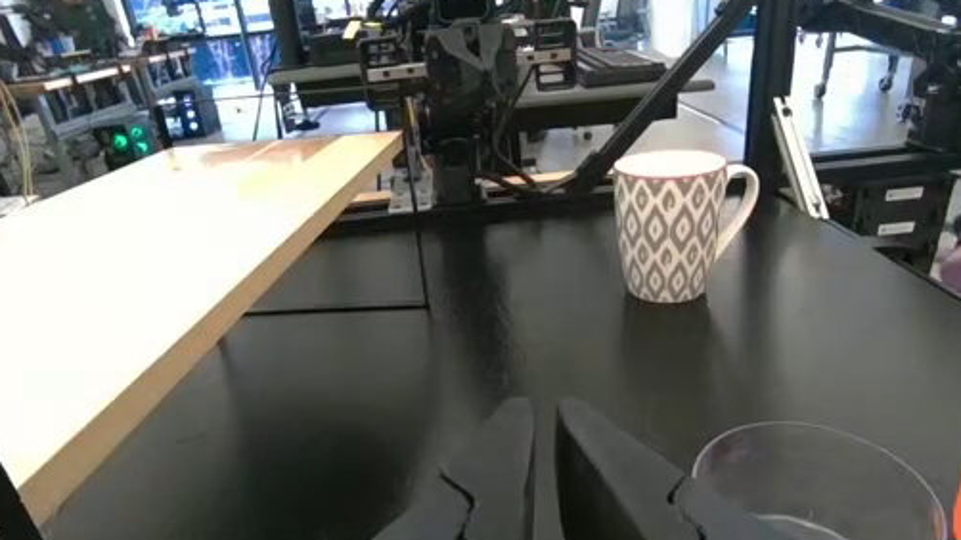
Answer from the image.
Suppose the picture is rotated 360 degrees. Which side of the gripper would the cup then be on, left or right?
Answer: right
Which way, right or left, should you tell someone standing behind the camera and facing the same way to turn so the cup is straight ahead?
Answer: right
